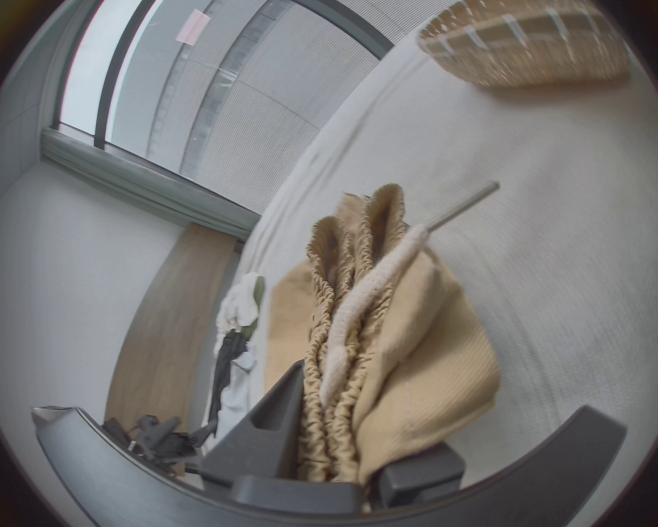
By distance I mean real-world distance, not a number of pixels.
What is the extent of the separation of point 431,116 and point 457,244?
0.591ft

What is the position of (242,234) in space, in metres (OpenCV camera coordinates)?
(-0.664, -0.224, 1.329)

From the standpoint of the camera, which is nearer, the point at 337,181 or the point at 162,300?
the point at 337,181

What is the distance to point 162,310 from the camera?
75.5 cm

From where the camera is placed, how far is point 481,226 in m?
0.097

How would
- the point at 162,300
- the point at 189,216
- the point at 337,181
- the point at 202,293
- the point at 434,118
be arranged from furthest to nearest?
the point at 189,216
the point at 202,293
the point at 162,300
the point at 337,181
the point at 434,118

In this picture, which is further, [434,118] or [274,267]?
[274,267]

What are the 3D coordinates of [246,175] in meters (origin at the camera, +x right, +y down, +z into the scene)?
(-0.560, -0.599, 1.126)

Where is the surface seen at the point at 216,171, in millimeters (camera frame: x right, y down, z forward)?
(-778, -638, 1078)

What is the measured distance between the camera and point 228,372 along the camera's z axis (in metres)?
0.388

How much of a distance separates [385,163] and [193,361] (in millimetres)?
1074

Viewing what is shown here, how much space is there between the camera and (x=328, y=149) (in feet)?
1.565

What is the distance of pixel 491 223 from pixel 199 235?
1513mm

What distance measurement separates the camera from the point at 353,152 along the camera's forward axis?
32.0 centimetres

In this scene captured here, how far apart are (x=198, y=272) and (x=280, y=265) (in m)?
0.927

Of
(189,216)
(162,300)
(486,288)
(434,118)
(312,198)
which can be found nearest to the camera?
(486,288)

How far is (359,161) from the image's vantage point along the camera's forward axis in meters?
0.283

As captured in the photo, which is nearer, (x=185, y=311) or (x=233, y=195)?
(x=185, y=311)

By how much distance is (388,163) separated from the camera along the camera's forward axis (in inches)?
8.22

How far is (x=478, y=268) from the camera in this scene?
9.3 cm

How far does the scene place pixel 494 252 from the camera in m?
0.086

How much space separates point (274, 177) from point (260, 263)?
808 millimetres

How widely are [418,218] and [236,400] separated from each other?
475mm
